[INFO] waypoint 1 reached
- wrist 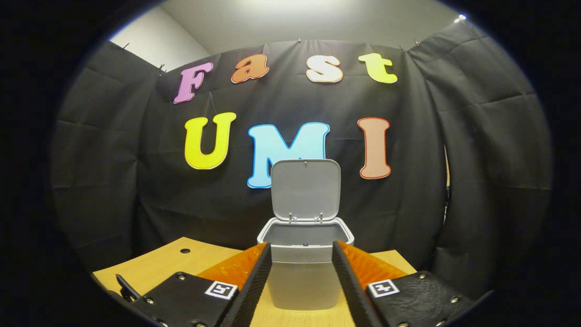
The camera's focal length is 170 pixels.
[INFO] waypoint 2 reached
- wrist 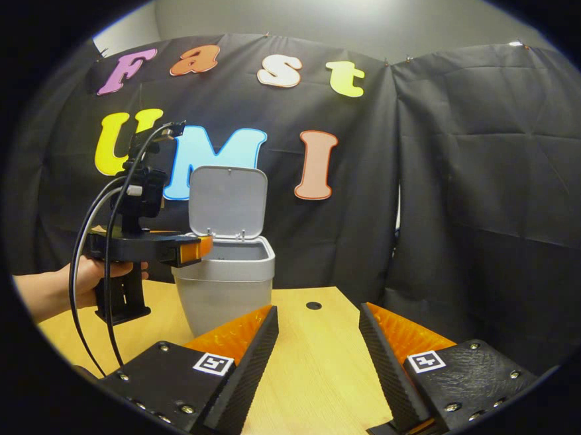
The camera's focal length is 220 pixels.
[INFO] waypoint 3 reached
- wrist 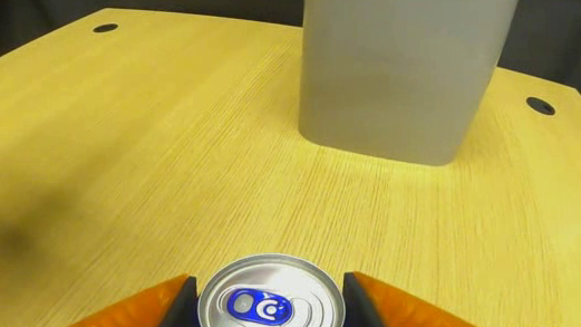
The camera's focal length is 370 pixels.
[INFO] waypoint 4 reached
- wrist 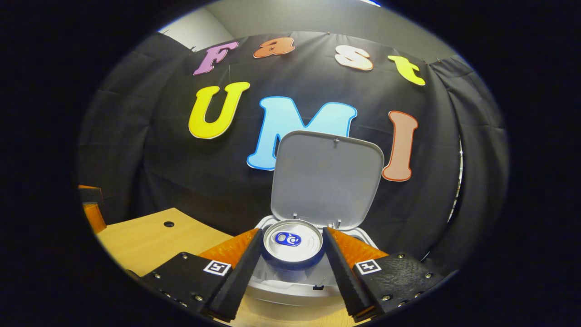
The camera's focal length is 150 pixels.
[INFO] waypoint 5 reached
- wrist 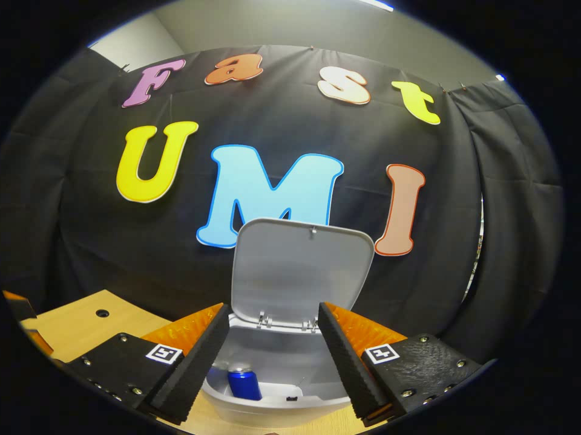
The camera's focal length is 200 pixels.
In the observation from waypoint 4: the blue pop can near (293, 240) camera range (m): 0.124
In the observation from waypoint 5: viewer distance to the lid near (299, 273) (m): 0.240
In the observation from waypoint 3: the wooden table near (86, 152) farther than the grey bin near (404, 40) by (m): 0.062
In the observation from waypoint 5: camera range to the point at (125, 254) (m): 0.442
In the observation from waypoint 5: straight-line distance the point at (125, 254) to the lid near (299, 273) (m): 0.585
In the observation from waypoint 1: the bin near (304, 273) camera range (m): 0.243
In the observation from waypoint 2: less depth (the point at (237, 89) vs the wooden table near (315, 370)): wooden table near (315, 370)
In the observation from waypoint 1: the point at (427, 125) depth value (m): 0.584
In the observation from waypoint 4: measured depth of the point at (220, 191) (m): 0.507
